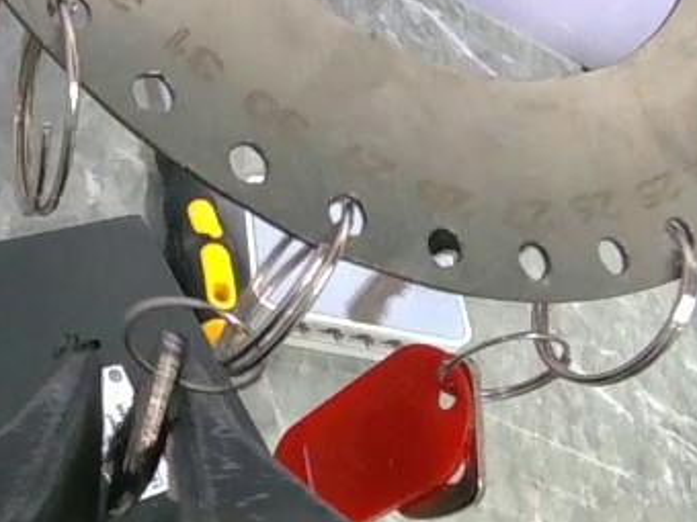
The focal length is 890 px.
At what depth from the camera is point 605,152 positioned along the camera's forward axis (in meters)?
0.109

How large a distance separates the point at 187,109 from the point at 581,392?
1.279ft

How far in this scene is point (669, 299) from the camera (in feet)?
1.738

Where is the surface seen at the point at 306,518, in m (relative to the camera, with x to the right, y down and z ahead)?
(-0.004, 0.024, 0.081)

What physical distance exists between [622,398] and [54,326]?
0.290 m

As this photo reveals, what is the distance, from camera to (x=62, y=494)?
8.5 cm

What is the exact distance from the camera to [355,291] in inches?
14.77

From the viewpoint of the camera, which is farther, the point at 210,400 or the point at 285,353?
the point at 285,353

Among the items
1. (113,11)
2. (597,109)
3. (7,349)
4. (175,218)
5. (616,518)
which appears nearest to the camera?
(113,11)

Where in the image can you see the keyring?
(370,117)

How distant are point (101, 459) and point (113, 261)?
8.55 inches

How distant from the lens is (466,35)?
609 millimetres

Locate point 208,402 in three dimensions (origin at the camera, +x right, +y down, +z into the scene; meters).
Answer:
(-0.019, 0.019, 0.117)

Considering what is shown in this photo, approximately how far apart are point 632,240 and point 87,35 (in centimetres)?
6.4

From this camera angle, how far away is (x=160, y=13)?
8.6 centimetres

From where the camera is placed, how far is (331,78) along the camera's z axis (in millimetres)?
93

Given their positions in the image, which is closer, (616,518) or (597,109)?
(597,109)

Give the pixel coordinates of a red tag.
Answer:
(382,430)

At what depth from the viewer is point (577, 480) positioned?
0.412m
